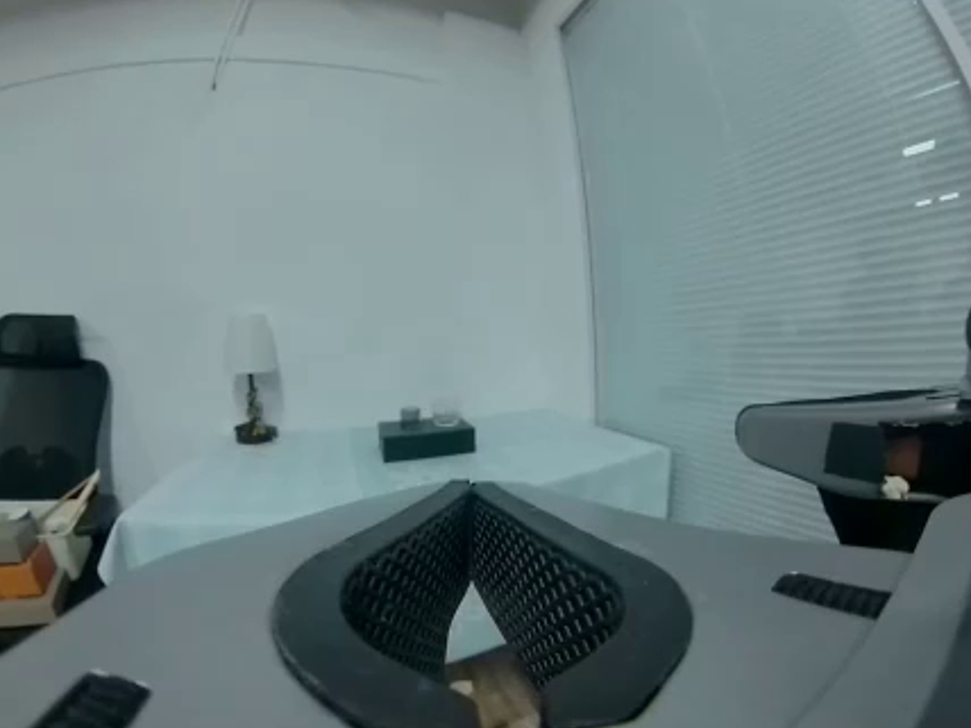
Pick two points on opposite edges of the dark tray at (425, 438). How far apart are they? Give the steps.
Physical span ≈ 24.4 cm
Edges: (379, 442), (474, 437)
Apparent span = sqrt((474 - 379)^2 + (442 - 437)^2) = 95 px
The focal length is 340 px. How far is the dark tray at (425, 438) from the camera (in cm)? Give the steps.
Depth = focal length * physical span / apparent span = 340 * 24.4 / 95 = 87.3 cm
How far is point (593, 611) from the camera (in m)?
0.055
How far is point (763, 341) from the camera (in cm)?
60.6
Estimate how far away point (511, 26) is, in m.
1.462
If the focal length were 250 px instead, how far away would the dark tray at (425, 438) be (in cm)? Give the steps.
Depth = focal length * physical span / apparent span = 250 * 24.4 / 95 = 64.2 cm
